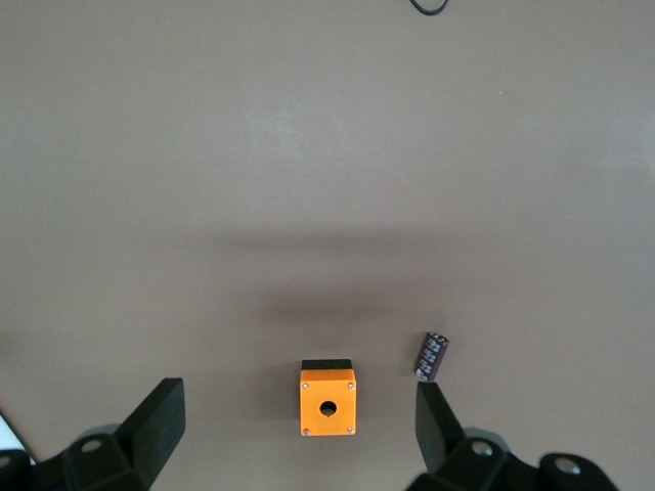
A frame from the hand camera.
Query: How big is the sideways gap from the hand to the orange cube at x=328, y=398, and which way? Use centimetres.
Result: 1.1 centimetres right
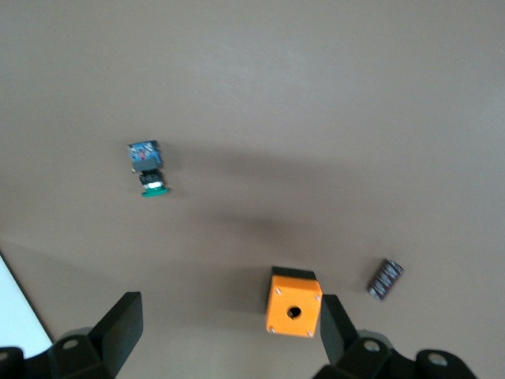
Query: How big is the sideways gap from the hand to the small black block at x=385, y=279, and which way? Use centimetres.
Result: 22.0 centimetres right
